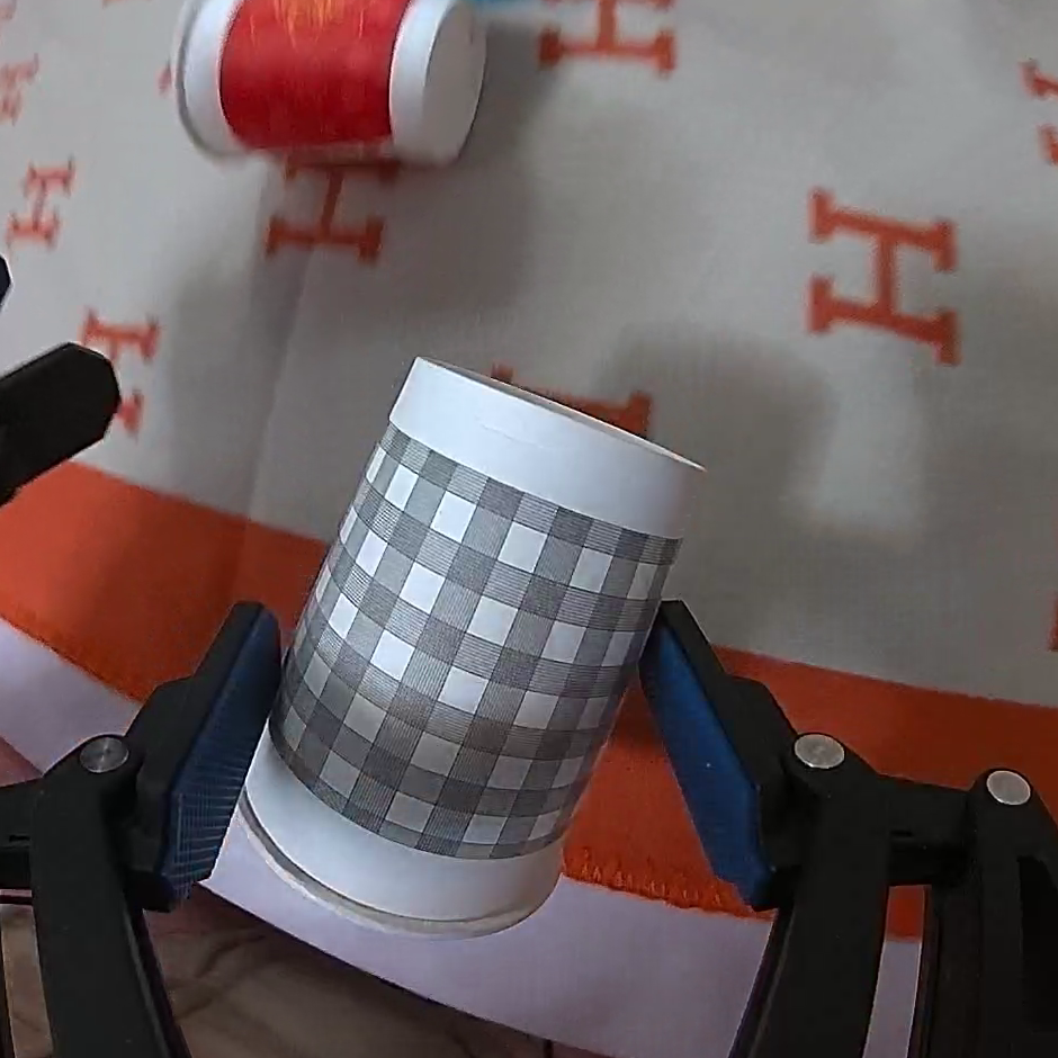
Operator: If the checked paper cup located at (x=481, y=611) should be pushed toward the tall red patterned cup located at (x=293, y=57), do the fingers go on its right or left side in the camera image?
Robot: right
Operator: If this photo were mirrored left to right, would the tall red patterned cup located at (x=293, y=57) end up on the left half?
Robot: no
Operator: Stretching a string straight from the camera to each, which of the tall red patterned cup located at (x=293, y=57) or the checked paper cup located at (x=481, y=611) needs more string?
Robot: the tall red patterned cup
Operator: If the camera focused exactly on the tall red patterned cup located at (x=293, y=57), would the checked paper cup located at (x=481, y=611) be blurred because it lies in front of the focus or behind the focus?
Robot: in front of the focus
